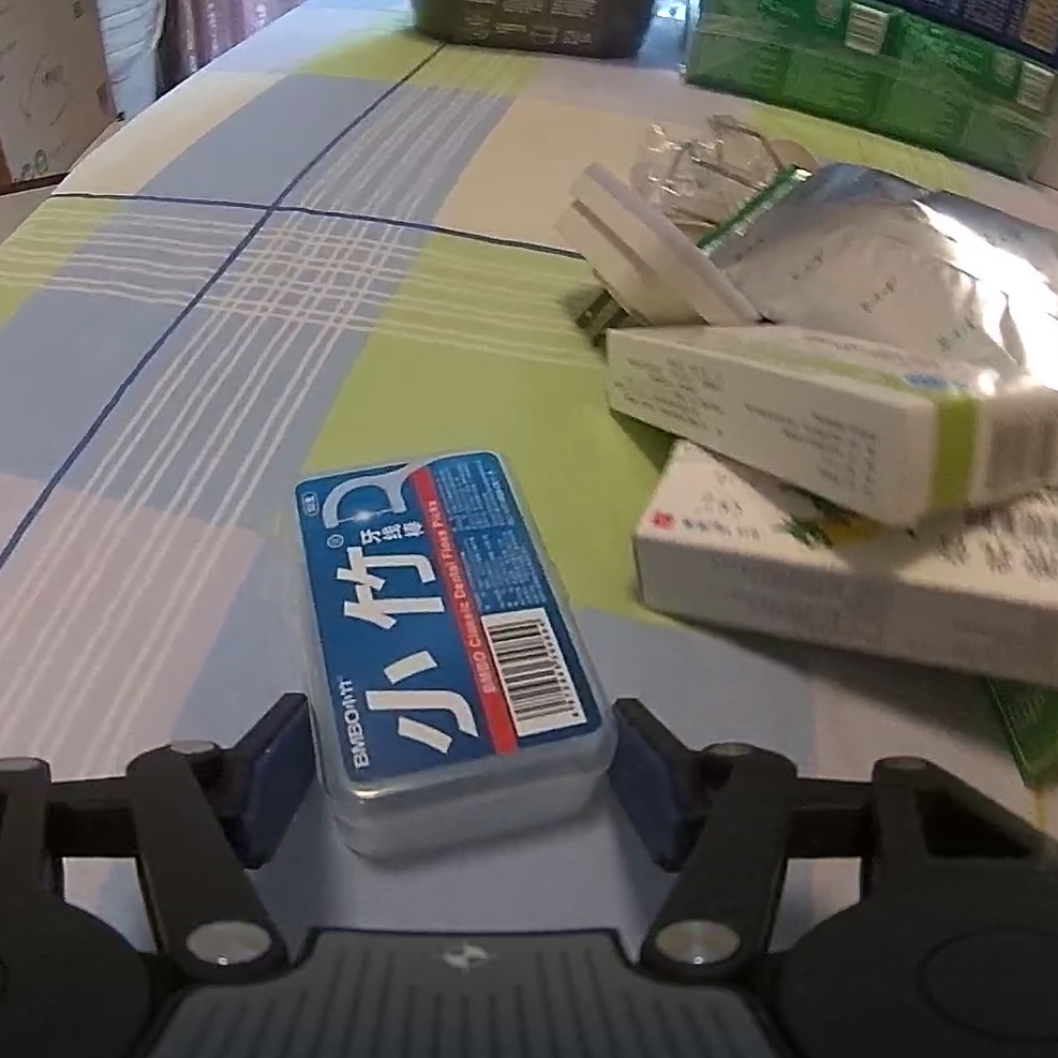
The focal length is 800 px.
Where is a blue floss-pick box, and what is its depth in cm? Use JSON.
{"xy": [449, 630], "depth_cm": 14.7}
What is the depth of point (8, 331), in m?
0.27
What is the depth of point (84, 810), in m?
0.09
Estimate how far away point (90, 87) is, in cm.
107.7
